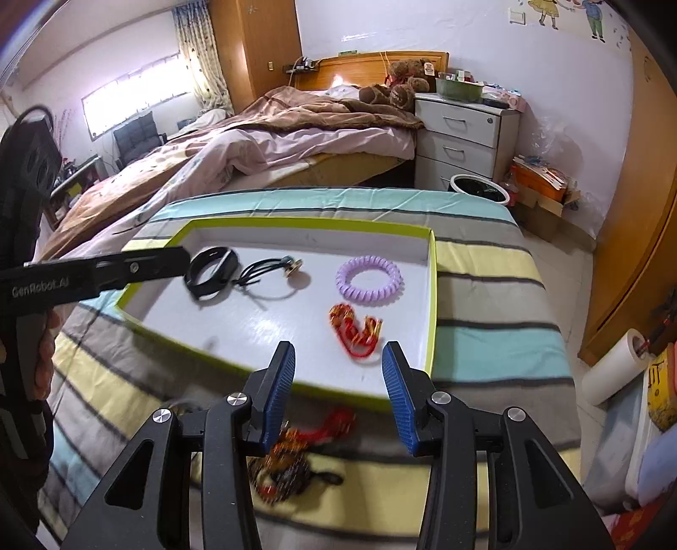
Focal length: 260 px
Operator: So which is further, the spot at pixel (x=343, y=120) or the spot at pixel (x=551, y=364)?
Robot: The spot at pixel (x=343, y=120)
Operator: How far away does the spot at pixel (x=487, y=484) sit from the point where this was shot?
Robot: 99 millimetres
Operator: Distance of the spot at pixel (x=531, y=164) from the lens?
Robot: 907 millimetres
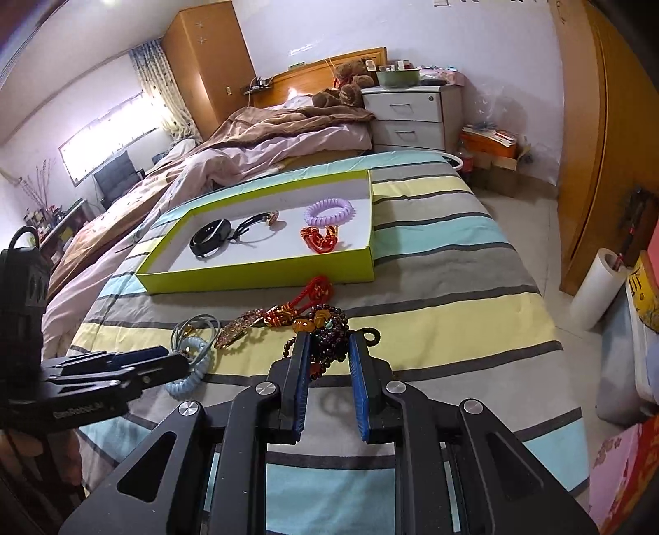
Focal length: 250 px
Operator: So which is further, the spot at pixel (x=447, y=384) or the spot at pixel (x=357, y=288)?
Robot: The spot at pixel (x=357, y=288)
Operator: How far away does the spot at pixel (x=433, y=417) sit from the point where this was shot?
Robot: 60 millimetres
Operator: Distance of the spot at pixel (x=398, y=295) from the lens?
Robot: 181 millimetres
